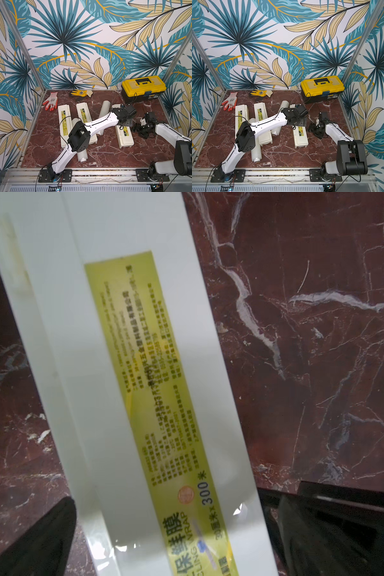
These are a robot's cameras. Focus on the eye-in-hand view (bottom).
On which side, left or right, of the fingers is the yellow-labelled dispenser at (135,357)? left
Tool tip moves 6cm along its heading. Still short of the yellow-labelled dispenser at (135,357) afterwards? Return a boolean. false
